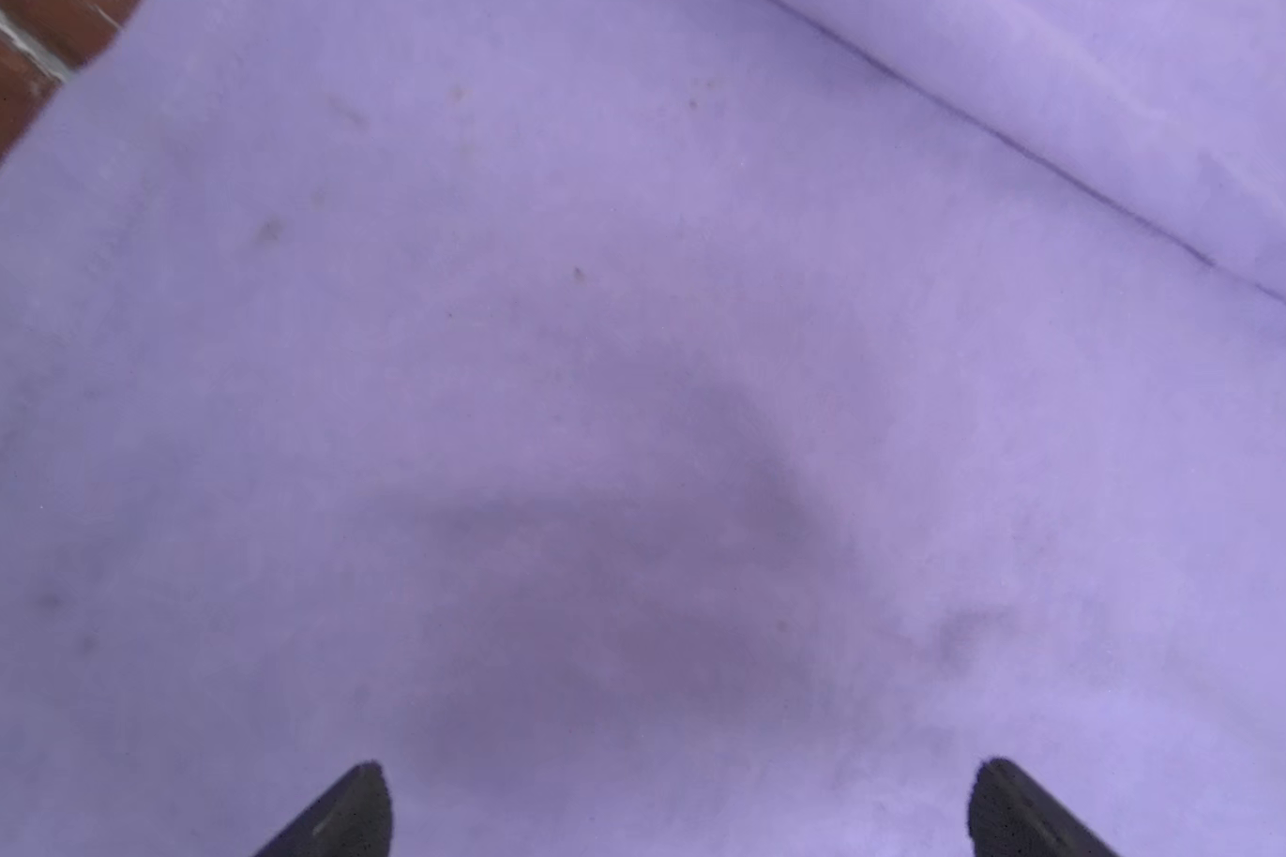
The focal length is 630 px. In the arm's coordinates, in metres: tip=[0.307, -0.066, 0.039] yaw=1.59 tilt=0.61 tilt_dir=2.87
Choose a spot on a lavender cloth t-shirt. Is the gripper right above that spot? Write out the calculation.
Lavender cloth t-shirt: at (669, 360)
Spot straight below the gripper: (642, 731)
Gap right in the picture ≈ 0.005 m
Gap up in the picture ≈ 0.072 m
Picture right, in the arm's axes = (cos(yaw), sin(yaw)) = (cos(1.59), sin(1.59)) = (-0.019, 1.000)
Picture up, in the arm's axes = (-sin(yaw), cos(yaw)) = (-1.000, -0.019)
Move = gap right × picture right + gap up × picture up = 0.005 × (-0.019, 1.000) + 0.072 × (-1.000, -0.019) = (-0.072, 0.004) m
Target = tip + move = (0.307, -0.066) + (-0.072, 0.004) = (0.235, -0.062) m
Length of the move = √((-0.072)² + 0.004²) = 0.072 m
Lined up (within 0.02 m)? 0.072 ≥ 0.02, so no
